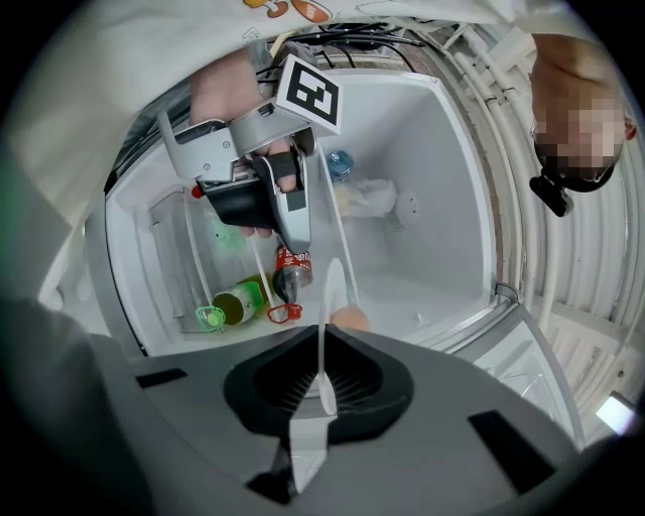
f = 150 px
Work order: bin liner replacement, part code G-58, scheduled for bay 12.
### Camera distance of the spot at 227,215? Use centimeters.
approx. 14.2cm

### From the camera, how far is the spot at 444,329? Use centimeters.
approx. 19.2cm

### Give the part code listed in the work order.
The part code listed in the work order is G-58.

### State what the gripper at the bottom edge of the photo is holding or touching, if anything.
Nothing that I can see.

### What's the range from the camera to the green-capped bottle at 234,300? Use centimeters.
approx. 32.6cm

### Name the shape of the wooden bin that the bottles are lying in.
The bin isn't wooden; it's white and looks plastic, and roughly rectangular.

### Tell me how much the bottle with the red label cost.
I can't tell the price of that bottle from the photo.

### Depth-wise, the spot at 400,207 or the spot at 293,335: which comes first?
the spot at 293,335

